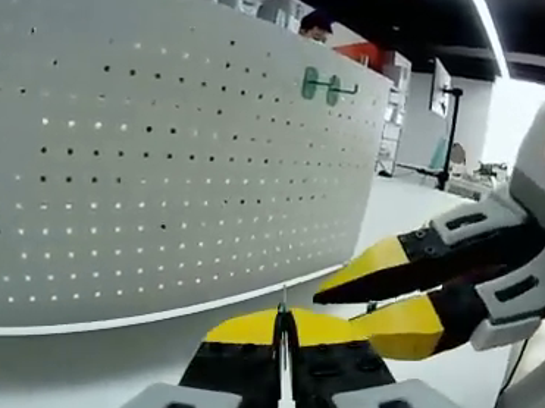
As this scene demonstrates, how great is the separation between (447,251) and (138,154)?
0.875ft

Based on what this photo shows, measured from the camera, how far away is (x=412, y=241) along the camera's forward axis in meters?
0.15

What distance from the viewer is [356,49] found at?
406.0cm

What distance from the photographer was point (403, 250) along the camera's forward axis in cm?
14.2

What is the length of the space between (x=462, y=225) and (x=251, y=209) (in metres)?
0.28

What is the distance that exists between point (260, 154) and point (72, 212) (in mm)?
225

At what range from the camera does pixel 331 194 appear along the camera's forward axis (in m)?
0.49

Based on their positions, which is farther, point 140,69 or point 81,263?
point 81,263

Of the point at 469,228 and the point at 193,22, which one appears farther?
the point at 193,22

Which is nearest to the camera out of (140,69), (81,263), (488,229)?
(488,229)

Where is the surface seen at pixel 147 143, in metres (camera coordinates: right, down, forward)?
(-0.121, -0.056, 0.280)

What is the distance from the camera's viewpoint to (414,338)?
0.11 m

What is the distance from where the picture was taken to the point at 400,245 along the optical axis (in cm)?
14.5

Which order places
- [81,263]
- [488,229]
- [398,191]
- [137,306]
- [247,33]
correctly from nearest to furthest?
[488,229], [81,263], [247,33], [137,306], [398,191]

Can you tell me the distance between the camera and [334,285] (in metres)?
0.14

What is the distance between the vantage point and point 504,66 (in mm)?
3652

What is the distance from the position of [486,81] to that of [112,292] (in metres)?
6.14

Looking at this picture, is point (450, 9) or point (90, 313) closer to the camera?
point (90, 313)

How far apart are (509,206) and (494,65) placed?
6002 millimetres

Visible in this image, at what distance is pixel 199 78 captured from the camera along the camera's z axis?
0.952 feet

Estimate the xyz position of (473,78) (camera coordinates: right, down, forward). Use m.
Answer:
(3.698, -2.173, 4.481)

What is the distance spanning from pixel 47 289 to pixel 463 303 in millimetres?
344

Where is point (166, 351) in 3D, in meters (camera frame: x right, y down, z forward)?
(-0.116, 0.166, 0.304)
